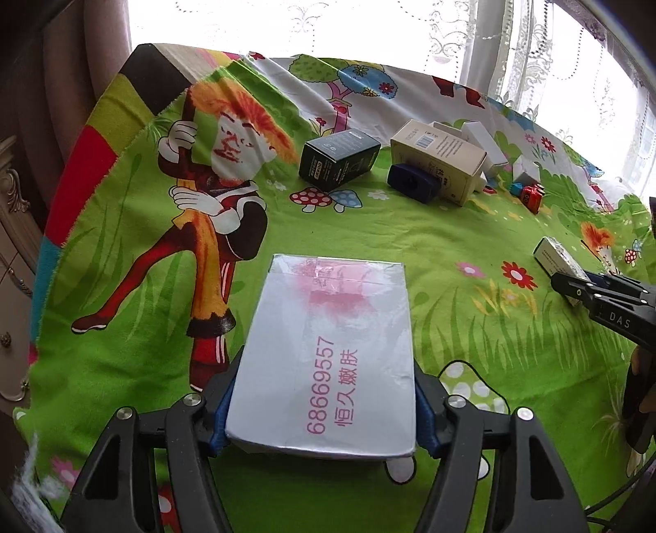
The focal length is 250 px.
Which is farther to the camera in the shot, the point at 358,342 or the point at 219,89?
the point at 219,89

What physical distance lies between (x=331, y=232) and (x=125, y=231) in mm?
147

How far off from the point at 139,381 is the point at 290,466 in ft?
0.258

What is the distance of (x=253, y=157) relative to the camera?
0.194m

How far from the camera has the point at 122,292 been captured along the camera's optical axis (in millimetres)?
105

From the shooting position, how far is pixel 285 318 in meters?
0.098

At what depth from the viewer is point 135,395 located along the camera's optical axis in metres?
0.084

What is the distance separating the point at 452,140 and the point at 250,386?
0.919 ft

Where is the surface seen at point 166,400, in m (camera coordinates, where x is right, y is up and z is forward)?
(-0.077, -0.057, 0.096)

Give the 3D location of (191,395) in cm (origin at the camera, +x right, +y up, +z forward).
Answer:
(-4.7, -4.0, 7.4)

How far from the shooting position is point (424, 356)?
0.418 feet

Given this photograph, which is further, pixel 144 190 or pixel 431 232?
pixel 431 232

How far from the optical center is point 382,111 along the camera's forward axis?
30.0cm

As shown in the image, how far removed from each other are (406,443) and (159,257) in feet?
0.480

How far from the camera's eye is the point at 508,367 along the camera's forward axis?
0.120 meters

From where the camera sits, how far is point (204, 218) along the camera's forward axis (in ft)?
0.484

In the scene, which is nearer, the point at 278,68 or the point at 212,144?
the point at 212,144
